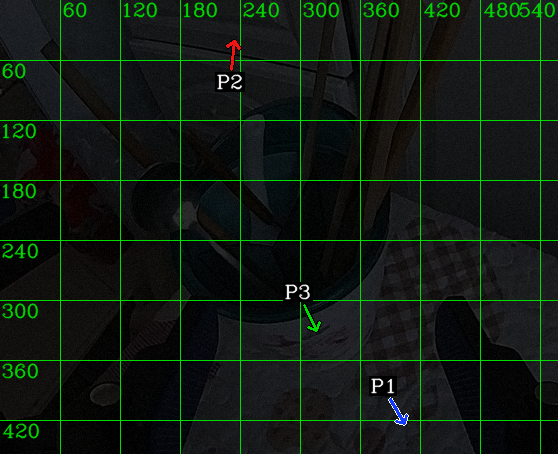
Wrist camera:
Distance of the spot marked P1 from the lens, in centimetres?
26.1 cm
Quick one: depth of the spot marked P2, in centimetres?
57.5 cm
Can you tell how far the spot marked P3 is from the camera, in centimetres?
22.1 cm
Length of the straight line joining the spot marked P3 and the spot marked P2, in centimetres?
47.4 cm
